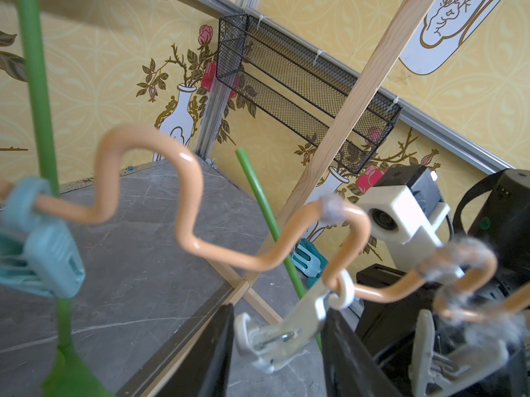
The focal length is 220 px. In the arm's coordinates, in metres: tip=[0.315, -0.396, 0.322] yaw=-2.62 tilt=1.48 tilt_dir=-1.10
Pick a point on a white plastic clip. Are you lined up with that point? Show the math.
White plastic clip: pixel (280, 330)
Going straight down, the gripper lands at: (273, 317)
Gap right in the image ≈ 0.002 m
Gap up in the image ≈ -0.007 m
Image right, in the arm's axes = (cos(yaw), sin(yaw)) = (cos(-2.62), sin(-2.62)) = (-0.867, -0.498)
Image up, in the arm's axes = (-sin(yaw), cos(yaw)) = (0.498, -0.867)
Move = gap right × image right + gap up × image up = 0.002 × (-0.867, -0.498) + (-0.007) × (0.498, -0.867) = (-0.005, 0.005) m
Target = tip + move = (0.315, -0.396) + (-0.005, 0.005) = (0.310, -0.391) m
Length of the move = √((-0.005)² + 0.005²) = 0.007 m
Lined up (within 0.02 m)? 0.007 < 0.02, so yes
